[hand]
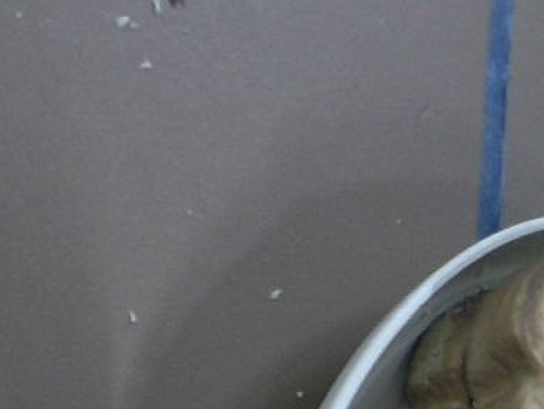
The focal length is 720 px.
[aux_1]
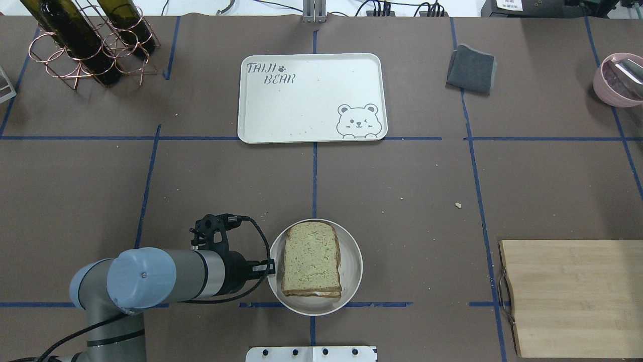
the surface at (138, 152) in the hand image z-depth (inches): 7
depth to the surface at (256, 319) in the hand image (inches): 7
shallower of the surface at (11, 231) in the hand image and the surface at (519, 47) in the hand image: surface at (11, 231) in the hand image
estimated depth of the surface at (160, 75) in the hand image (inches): 7
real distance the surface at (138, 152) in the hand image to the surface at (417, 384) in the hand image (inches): 3
